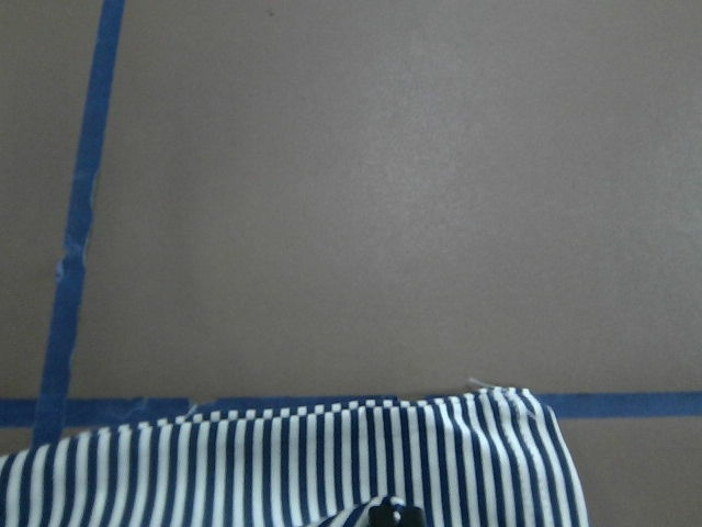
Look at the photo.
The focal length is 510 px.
I'd like to know the distance between the spot at pixel column 330, row 206 and the spot at pixel column 632, row 451. Give it in cm. Answer in a sentence.
The segment joining the spot at pixel column 330, row 206 and the spot at pixel column 632, row 451 has a length of 16.0 centimetres.
Checking: how far is the spot at pixel column 189, row 160 from the spot at pixel column 218, row 455? Give it in cm. Answer in a sentence.
The estimated distance from the spot at pixel column 218, row 455 to the spot at pixel column 189, row 160 is 12.2 centimetres.
camera to the spot at pixel column 189, row 160 distance pls
Give it in cm. Answer in a sentence.
The z-distance from the camera to the spot at pixel column 189, row 160 is 22.1 centimetres.
What is the depth value of the spot at pixel column 561, row 437? Give it in cm. Answer in a sentence.
In this image, the depth of the spot at pixel column 561, row 437 is roughly 20.1 centimetres.
I'm wondering how far the spot at pixel column 561, row 437 is from the spot at pixel column 431, row 186. Give it in cm. Answer in a sentence.
The spot at pixel column 431, row 186 and the spot at pixel column 561, row 437 sit about 11.9 centimetres from each other.
